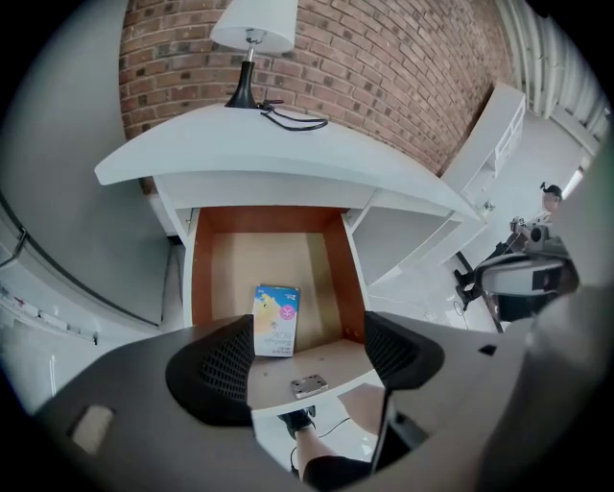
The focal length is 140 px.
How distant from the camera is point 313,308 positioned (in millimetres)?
309

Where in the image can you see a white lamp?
(254, 29)

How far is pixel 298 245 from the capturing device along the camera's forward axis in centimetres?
36.1

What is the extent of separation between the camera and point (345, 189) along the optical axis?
0.703 feet

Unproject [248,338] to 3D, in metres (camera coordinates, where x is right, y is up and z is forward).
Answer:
(-0.037, -0.057, 0.075)

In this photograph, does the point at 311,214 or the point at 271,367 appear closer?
the point at 271,367

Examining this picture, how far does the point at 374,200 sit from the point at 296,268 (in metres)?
0.222

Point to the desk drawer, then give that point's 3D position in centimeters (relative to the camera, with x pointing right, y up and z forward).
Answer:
(272, 253), at (-8.8, -1.9, 33.1)

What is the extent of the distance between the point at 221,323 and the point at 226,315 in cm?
24.1

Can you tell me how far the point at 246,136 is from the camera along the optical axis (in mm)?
114

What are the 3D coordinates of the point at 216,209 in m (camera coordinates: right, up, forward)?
(-0.170, 0.065, 0.230)

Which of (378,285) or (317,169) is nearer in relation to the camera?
(317,169)

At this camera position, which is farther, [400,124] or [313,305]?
[400,124]

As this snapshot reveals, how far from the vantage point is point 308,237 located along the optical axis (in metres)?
0.378

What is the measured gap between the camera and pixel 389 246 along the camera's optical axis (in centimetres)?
77.3

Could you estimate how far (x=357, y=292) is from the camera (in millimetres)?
267

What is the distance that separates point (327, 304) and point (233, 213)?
0.918ft

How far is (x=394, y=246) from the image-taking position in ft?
2.436

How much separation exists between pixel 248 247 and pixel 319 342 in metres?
0.264
